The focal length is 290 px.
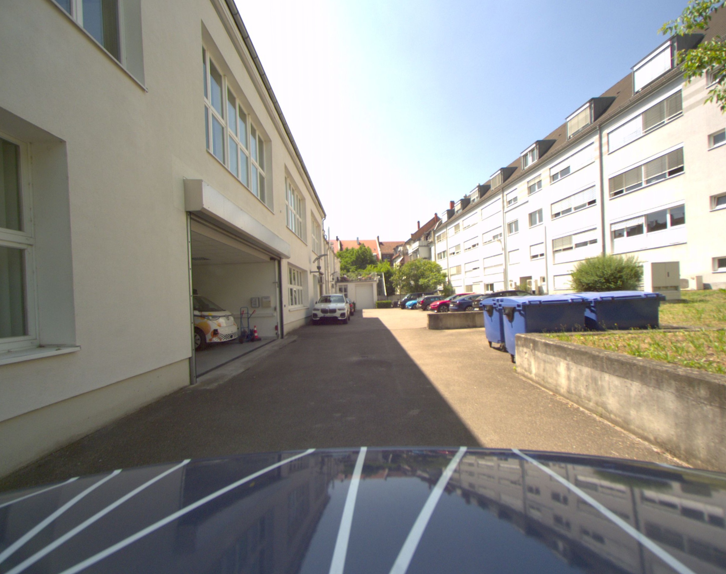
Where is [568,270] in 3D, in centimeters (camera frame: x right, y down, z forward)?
(1651, -131, 2363)

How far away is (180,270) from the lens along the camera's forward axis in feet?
17.2

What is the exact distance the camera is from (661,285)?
1163 cm

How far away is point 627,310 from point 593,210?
69.5ft

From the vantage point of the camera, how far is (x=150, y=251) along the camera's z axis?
4572 millimetres

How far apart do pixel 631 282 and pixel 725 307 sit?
12.7 metres

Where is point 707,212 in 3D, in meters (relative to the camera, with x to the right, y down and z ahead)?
(17.37, -3.71, 14.93)

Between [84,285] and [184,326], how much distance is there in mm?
1953

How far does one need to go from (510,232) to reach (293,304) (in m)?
26.3

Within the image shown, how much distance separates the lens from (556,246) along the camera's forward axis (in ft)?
81.8

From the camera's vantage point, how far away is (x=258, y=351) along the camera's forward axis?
9603 mm

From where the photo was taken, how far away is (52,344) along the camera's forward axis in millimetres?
3178

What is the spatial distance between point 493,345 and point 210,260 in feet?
28.7

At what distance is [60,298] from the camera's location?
3.20 m

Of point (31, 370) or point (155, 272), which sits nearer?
point (31, 370)

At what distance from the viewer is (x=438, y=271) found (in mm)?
47002

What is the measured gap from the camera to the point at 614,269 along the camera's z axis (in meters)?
15.0

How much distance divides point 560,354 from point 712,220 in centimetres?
1850

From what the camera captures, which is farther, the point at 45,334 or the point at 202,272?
the point at 202,272

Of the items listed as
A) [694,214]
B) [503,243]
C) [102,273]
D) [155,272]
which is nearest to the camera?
[102,273]

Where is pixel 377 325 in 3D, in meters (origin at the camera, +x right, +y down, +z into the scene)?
(0.80, 2.15, 16.11)

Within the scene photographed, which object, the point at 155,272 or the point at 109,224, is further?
the point at 155,272

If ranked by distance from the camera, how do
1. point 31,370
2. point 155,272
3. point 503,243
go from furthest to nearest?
1. point 503,243
2. point 155,272
3. point 31,370
